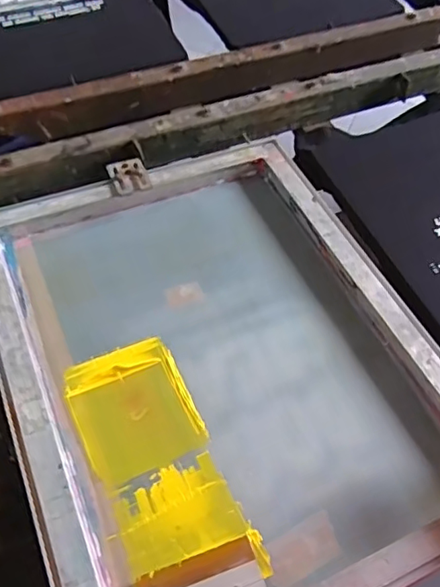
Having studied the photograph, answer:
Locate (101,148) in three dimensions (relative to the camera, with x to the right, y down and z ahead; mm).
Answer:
(-166, -205, 877)

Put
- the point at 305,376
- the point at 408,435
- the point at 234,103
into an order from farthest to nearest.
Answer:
the point at 234,103, the point at 305,376, the point at 408,435

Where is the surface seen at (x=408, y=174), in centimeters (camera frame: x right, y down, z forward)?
(31.1, -18.9, 87.4)

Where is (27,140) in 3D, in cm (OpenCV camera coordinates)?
(-29.5, -23.0, 96.1)

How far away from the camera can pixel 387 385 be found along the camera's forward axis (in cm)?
61.4

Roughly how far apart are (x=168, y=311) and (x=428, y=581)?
108.0 cm

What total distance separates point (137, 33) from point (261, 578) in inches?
43.02

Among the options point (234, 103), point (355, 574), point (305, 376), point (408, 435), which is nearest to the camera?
point (355, 574)

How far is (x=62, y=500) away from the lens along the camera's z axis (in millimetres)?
533

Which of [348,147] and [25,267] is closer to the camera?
[25,267]

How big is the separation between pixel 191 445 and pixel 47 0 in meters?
1.026

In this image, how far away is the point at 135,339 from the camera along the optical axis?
69.5 cm

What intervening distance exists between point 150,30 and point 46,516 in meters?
1.007

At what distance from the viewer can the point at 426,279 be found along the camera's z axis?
29.21 inches

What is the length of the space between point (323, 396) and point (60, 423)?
0.977 ft

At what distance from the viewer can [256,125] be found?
3.116 feet

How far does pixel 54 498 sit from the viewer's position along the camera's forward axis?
0.534m

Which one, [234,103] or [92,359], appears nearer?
[92,359]

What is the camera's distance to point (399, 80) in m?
0.960

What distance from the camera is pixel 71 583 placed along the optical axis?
480 mm

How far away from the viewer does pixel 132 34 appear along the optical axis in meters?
1.212

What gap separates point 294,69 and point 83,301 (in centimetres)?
59.9
